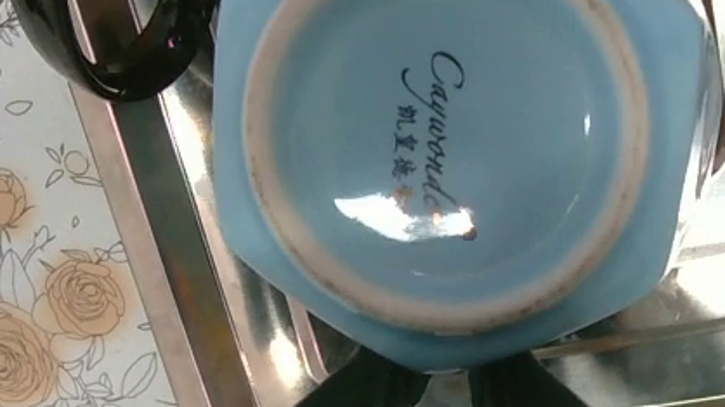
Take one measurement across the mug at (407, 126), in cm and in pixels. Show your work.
Real size ≈ 6.5 cm
Endpoints: (217, 197), (704, 18)
Apparent size = √((704 - 217)² + (197 - 18)²) = 519 px
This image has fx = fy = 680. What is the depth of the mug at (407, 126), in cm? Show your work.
Depth = focal length · real size / apparent size = 680 · 6.5 / 519 = 8.5 cm
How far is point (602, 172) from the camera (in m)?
0.083
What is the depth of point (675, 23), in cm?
8.4
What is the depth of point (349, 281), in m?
0.086
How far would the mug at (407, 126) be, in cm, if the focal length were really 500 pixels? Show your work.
Depth = focal length · real size / apparent size = 500 · 6.5 / 519 = 6.3 cm
